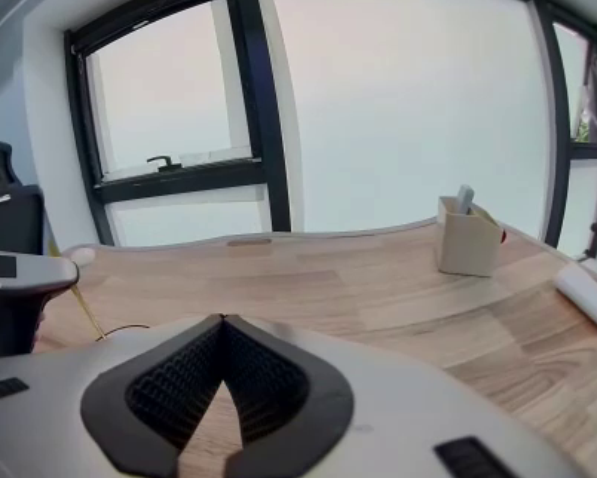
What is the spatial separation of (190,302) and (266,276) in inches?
5.60

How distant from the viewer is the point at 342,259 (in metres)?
0.465

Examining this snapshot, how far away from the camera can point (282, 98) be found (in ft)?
2.440

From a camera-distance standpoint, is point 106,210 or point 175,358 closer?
point 175,358

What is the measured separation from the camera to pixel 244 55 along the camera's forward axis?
2.046 ft

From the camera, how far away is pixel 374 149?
0.857 metres

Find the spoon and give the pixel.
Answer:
[85,305]

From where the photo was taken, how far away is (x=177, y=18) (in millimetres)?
554

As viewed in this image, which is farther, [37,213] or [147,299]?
[37,213]

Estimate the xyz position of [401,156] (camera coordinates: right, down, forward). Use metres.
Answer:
(0.428, -0.313, 0.876)

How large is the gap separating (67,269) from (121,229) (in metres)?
1.010

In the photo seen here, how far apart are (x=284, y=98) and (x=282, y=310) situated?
2.464 feet

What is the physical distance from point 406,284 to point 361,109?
704 mm

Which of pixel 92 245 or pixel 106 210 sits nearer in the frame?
pixel 92 245

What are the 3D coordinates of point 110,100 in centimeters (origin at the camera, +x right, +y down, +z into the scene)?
(-81.6, -62.1, 64.7)

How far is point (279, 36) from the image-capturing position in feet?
2.141

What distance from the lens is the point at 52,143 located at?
19.42 inches

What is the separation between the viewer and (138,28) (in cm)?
51.5
